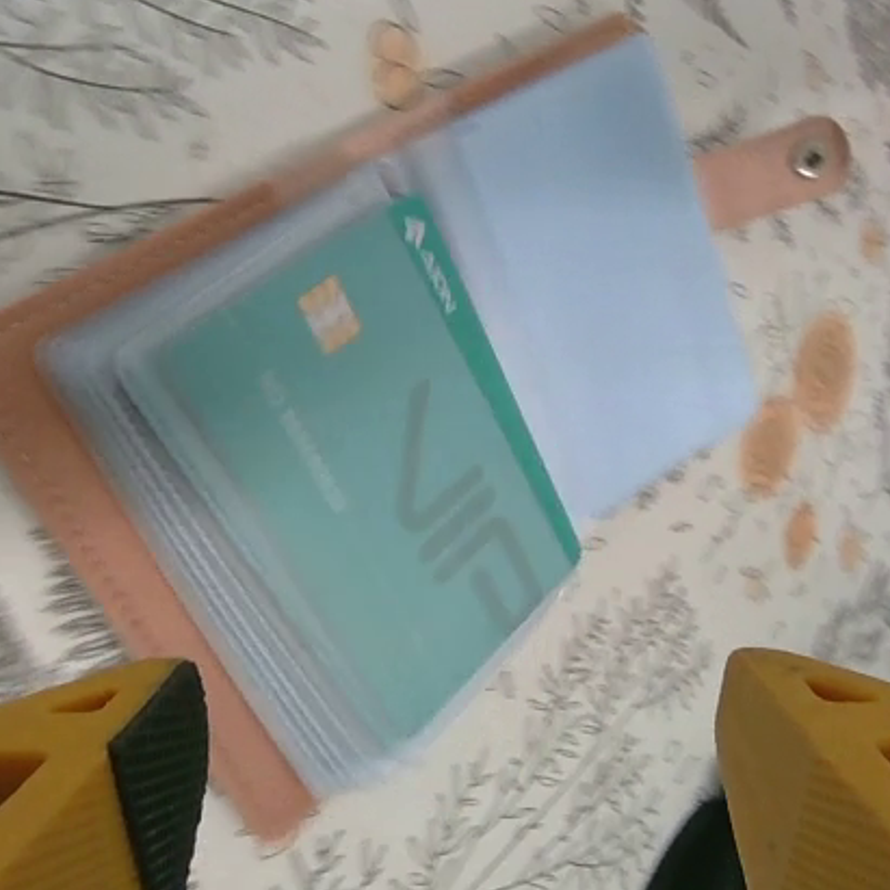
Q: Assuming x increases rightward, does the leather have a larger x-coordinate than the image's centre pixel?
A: yes
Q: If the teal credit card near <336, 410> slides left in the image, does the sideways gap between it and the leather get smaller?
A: no
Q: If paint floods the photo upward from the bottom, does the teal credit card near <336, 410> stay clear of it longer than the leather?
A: no
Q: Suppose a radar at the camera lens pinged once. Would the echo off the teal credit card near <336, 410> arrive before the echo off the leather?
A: yes
